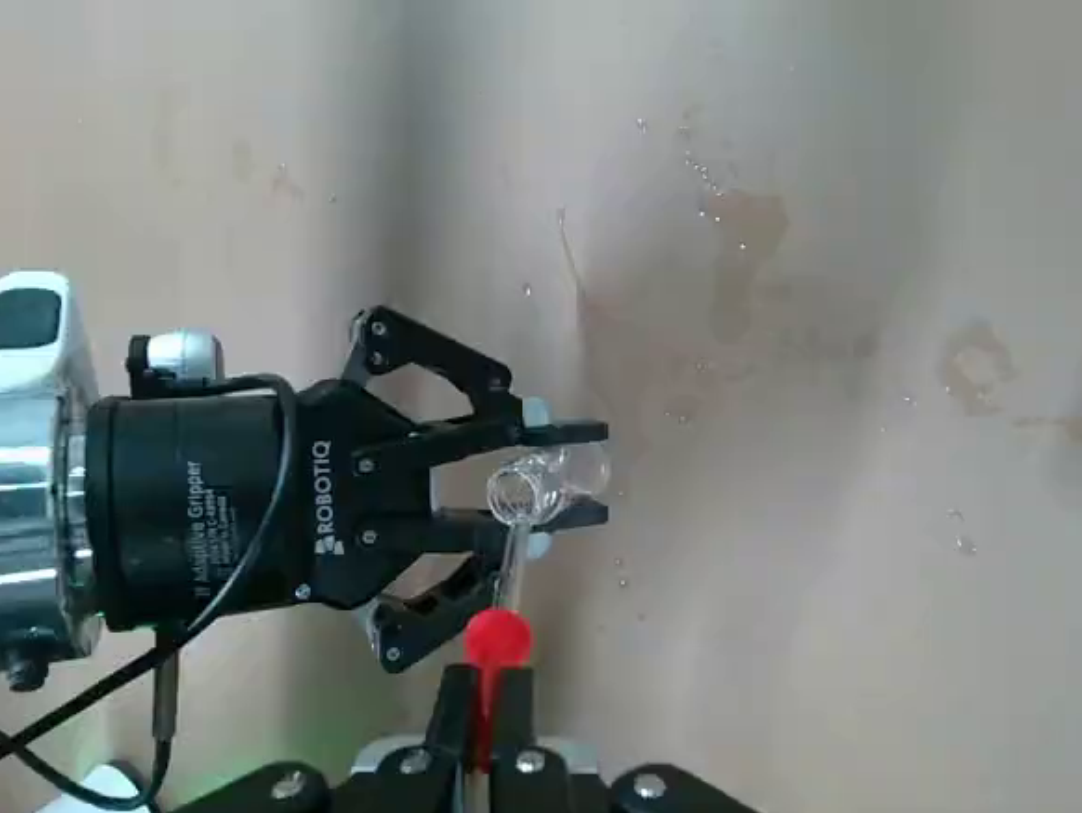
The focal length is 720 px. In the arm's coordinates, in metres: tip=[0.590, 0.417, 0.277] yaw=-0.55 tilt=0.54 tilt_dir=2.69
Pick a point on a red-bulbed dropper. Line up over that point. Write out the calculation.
Red-bulbed dropper: at (499, 635)
Spot straight below the gripper: (779, 474)
Gap right in the picture ≈ -0.007 m
Gap up in the picture ≈ 0.009 m, ignoring height (the point only appears below the landing spot because of the viewpoint)
Picture right, in the arm's axes = (cos(yaw), sin(yaw)) = (cos(-0.55), sin(-0.55)) = (0.853, -0.523)
Picture up, in the arm's axes = (-sin(yaw), cos(yaw)) = (0.523, 0.853)
Move = gap right · picture right + gap up · picture up = -0.007 · (0.853, -0.523) + 0.009 · (0.523, 0.853) = (-0.001, 0.011) m
Target = tip + move = (0.590, 0.417) + (-0.001, 0.011) = (0.589, 0.428) m
Length of the move = √((-0.001)² + 0.011²) = 0.011 m
Lined up already (within 0.02 m)? 0.011 < 0.02, so yes
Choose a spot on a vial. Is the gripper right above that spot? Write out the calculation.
Vial: at (521, 493)
Spot straight below the gripper: (779, 474)
Gap right in the picture ≈ -0.053 m
Gap up in the picture ≈ 0.020 m, ignoring height (the point only appears below the landing spot because of the viewpoint)
Picture right, in the arm's axes = (cos(yaw), sin(yaw)) = (cos(-0.55), sin(-0.55)) = (0.853, -0.523)
Picture up, in the arm's axes = (-sin(yaw), cos(yaw)) = (0.523, 0.853)
Move = gap right · picture right + gap up · picture up = -0.053 · (0.853, -0.523) + 0.020 · (0.523, 0.853) = (-0.035, 0.045) m
Target = tip + move = (0.590, 0.417) + (-0.035, 0.045) = (0.555, 0.462) m
Length of the move = √((-0.035)² + 0.045²) = 0.057 m
Lined up (within 0.02 m)? 0.057 ≥ 0.02, so no
